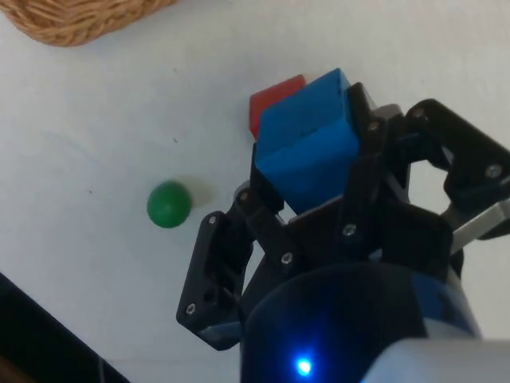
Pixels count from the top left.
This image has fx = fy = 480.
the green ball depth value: 456 millimeters
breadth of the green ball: 45 millimeters
